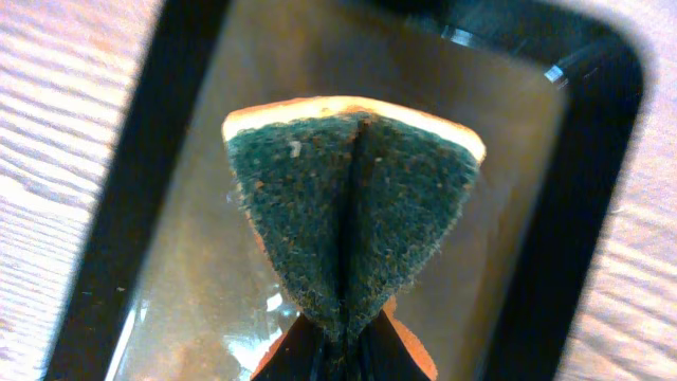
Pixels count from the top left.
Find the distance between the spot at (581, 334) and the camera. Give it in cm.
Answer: 18.0 cm.
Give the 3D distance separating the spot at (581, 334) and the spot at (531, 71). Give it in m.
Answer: 0.140 m.
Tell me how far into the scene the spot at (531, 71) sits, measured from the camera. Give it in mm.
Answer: 172 mm.
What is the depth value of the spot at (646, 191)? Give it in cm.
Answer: 18.1 cm.
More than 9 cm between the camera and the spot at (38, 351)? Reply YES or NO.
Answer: YES.
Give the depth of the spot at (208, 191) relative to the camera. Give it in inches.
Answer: 6.5 in.
